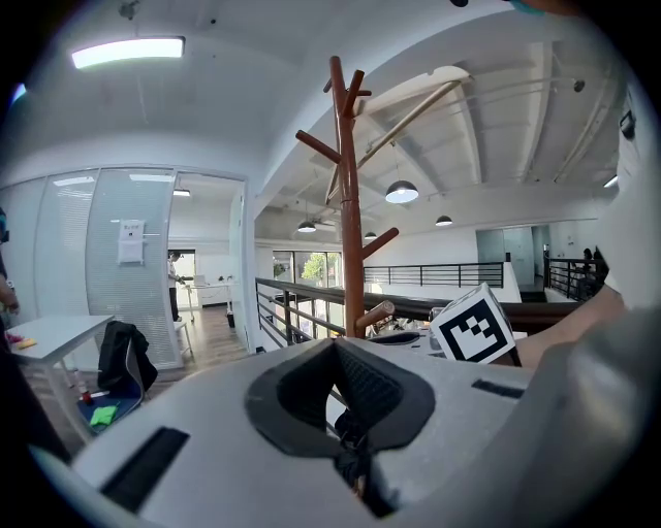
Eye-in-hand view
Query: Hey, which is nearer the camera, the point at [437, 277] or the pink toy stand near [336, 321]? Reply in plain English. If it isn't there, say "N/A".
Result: N/A
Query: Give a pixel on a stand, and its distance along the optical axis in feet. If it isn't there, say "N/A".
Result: [351, 205], 0.8 ft
